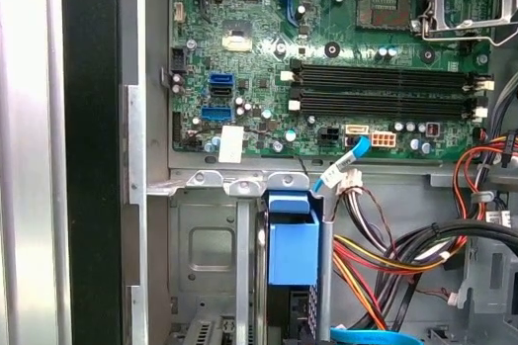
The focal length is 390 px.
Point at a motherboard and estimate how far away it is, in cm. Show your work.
Location: (308, 55)
Endpoints: (171, 56), (487, 62)
Span in pixels = sqrt((487 - 171)^2 + (62 - 56)^2) = 316 px
Physical span ≈ 24.2 cm
Depth = focal length * physical span / span in pixels = 390 * 24.2 / 316 = 29.9 cm
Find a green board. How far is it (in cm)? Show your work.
Location: (247, 9)
Endpoints: (185, 59), (486, 59)
Span in pixels = 486 - 185 = 301 px
Physical span ≈ 23.2 cm
Depth = focal length * physical span / span in pixels = 390 * 23.2 / 301 = 30.1 cm
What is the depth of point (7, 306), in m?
0.316
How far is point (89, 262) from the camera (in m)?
0.144
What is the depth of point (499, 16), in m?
0.283
